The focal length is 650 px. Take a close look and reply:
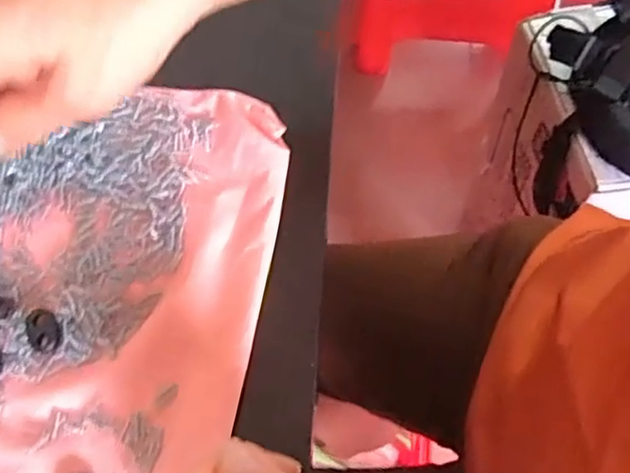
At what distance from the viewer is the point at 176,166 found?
0.347m

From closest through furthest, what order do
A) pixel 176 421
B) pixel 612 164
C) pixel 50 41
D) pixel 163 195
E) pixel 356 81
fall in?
pixel 50 41, pixel 176 421, pixel 163 195, pixel 612 164, pixel 356 81

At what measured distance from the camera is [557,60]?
0.673m

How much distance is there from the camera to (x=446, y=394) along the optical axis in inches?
20.72

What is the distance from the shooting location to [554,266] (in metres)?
0.403

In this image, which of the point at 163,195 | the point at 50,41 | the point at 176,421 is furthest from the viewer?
the point at 163,195

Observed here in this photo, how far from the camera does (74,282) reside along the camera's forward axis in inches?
12.67

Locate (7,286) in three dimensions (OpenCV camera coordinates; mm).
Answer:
(-157, 26, 324)

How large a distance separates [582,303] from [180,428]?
0.230 metres

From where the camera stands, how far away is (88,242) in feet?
1.093

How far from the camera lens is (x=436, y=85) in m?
1.003

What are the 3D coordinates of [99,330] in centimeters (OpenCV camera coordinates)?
(-10.5, 4.6, 31.0)

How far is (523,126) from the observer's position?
2.630ft

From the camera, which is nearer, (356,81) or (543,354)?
(543,354)

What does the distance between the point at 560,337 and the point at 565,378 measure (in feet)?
0.086

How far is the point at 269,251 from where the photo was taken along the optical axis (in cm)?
31.7

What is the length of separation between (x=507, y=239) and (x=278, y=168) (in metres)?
0.234

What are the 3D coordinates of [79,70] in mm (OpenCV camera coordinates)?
(-93, -65, 253)

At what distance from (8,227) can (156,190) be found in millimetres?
82

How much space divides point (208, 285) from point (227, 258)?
0.016 metres

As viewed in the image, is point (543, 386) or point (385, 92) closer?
point (543, 386)

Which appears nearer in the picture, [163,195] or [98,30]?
[98,30]

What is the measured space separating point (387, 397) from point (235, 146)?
28.8cm
